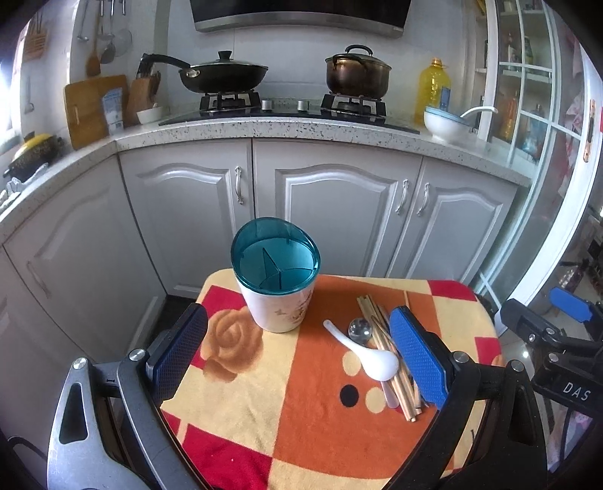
Question: Am I right that the spot at (264, 444) is closer to the camera than the spot at (234, 386), or not? (yes/no)
Answer: yes

Question: I want the depth gap: how far behind the spot at (265, 390) is the spot at (250, 72) (centimeters)? Number only.
Answer: 30.4

Question: How much more depth does the spot at (389, 102) have than the spot at (325, 51) (centimeters)? Number only.
Answer: 11.8

Question: What's the z-distance of the spot at (318, 240) from the camera (centimeters)? Number only.
Answer: 69.5

